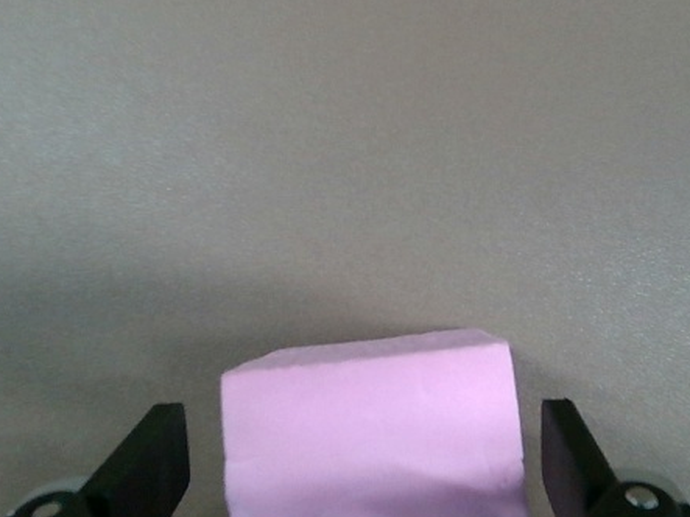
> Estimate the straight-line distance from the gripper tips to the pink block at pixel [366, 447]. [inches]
around 2 inches
